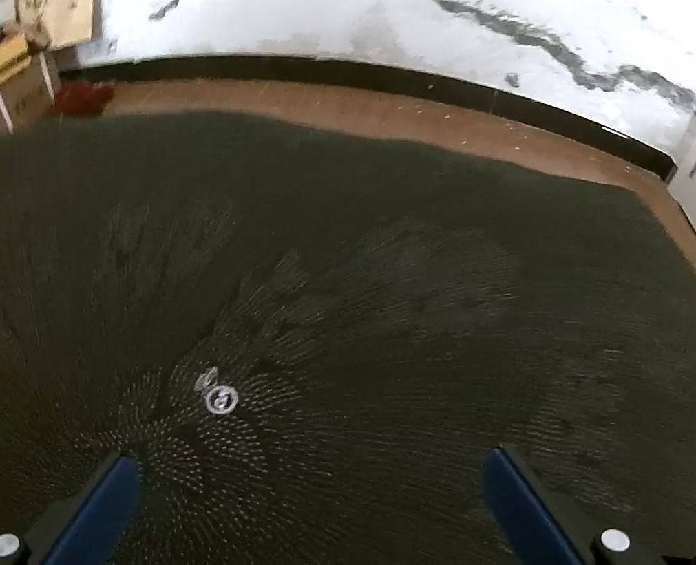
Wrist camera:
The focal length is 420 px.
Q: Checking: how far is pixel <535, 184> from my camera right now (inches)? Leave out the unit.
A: 12.0
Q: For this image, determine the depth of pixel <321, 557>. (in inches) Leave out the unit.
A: 5.2
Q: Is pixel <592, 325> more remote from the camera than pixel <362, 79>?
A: nope
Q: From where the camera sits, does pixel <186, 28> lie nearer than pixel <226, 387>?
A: nope
